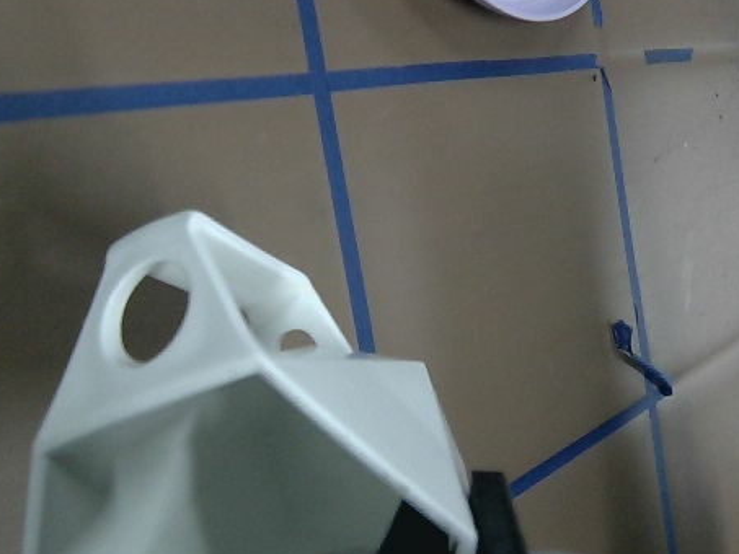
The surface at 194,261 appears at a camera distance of 0.209 metres.
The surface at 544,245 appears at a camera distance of 0.454 metres.
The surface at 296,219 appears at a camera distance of 0.341 metres.
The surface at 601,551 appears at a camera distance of 0.493 metres.
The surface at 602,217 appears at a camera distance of 0.495 metres.
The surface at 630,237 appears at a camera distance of 0.517 metres.
